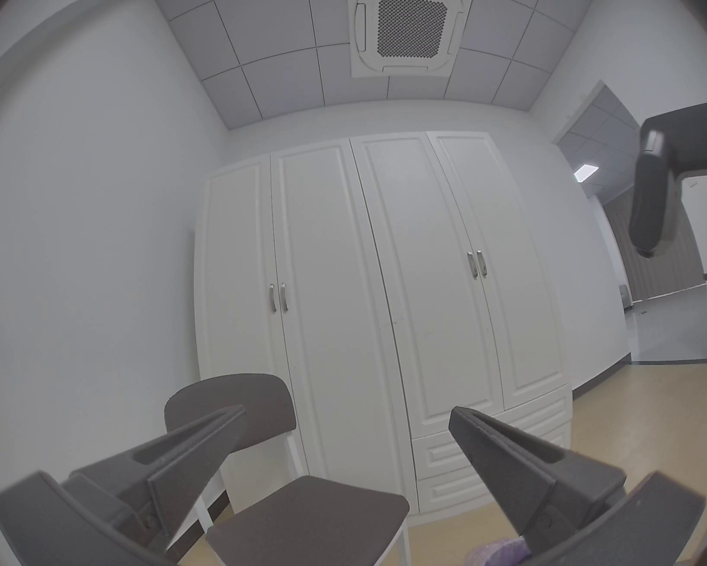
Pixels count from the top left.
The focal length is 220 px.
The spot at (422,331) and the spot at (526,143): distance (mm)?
Straight line: 2406 millimetres.

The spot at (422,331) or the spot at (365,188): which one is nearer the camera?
The spot at (422,331) is closer to the camera.

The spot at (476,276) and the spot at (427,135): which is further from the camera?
The farther one is the spot at (427,135).

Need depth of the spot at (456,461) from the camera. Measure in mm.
Its depth is about 661 millimetres.

